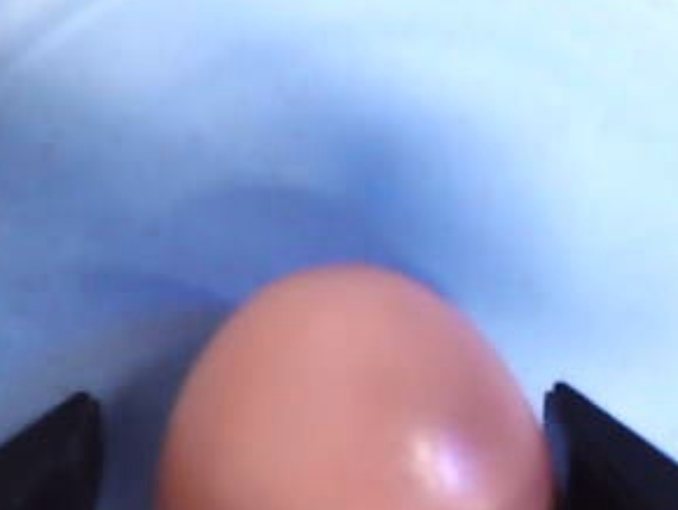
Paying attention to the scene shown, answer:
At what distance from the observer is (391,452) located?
0.103m

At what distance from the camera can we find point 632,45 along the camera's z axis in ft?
0.517

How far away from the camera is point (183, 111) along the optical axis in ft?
0.479

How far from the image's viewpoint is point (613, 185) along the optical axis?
158 mm

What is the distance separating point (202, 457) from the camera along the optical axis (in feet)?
0.359

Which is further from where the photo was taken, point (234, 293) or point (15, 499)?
point (234, 293)

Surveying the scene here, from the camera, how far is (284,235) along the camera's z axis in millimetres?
150

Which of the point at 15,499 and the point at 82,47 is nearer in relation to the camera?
the point at 15,499

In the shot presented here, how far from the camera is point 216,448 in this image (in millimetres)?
109

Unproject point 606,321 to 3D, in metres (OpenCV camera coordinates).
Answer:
(0.040, 0.010, 0.159)

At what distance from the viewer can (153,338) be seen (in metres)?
0.146

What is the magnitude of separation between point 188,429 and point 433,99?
0.210 feet

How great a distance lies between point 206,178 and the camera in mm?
147

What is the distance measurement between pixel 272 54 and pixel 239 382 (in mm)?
55

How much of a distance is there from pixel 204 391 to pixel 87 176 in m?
0.043

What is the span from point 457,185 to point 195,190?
3.8cm

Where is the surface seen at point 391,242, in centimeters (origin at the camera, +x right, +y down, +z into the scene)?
(0.8, -0.2, 15.3)

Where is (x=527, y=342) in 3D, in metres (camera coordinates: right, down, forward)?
(0.027, 0.013, 0.156)

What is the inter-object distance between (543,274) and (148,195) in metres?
0.058

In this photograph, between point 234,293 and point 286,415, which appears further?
point 234,293
